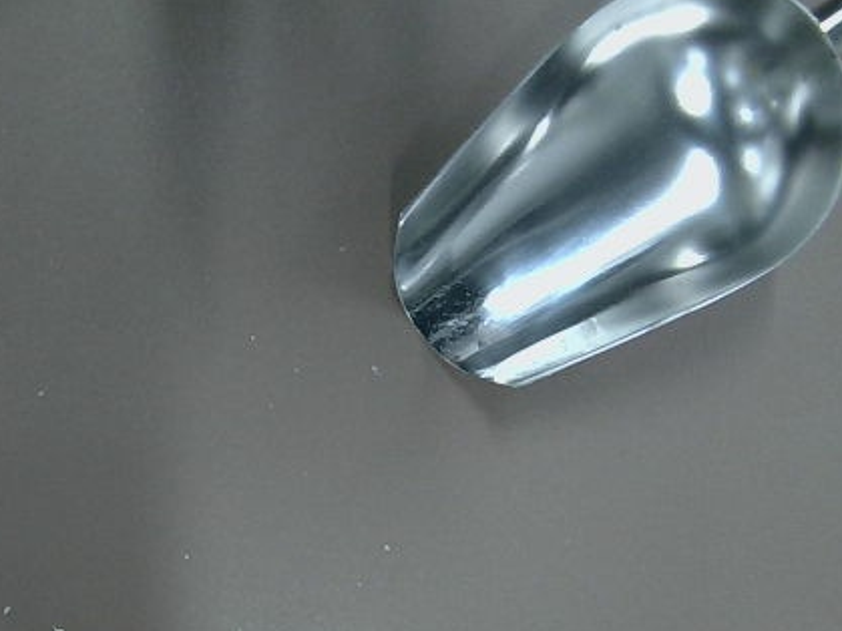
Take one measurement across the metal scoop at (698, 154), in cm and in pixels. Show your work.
Real size ≈ 10.0 cm
Edge pixels: (579, 27), (793, 254)
Apparent size = sqrt((793 - 579)^2 + (254 - 27)^2) = 312 px
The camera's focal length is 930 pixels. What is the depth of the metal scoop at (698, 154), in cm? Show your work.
Depth = focal length * real size / apparent size = 930 * 10.0 / 312 = 29.8 cm
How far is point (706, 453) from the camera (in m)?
0.34
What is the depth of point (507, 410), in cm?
33.2
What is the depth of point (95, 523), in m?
0.33
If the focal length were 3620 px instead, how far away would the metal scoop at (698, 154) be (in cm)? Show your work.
Depth = focal length * real size / apparent size = 3620 * 10.0 / 312 = 116.0 cm
